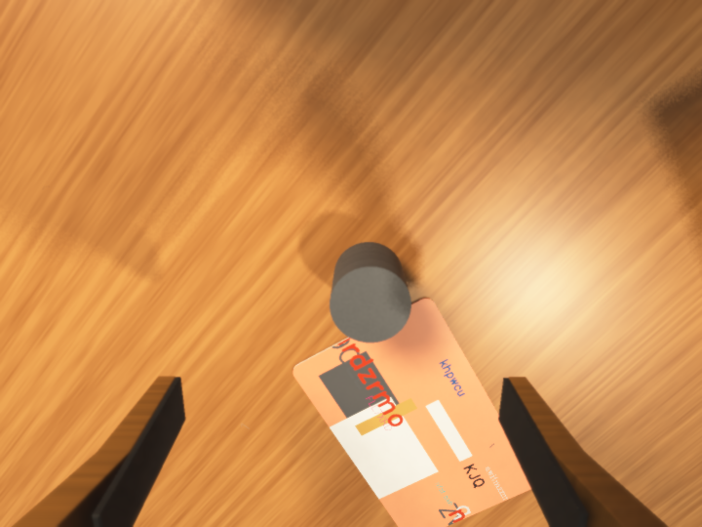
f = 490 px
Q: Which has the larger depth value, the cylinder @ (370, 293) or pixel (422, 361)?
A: pixel (422, 361)
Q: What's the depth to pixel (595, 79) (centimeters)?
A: 14.1 centimeters
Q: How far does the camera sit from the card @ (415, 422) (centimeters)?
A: 17.4 centimeters
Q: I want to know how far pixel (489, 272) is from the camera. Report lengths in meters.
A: 0.158 meters
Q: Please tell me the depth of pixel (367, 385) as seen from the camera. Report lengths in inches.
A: 6.7 inches
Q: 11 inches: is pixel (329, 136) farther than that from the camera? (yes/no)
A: no
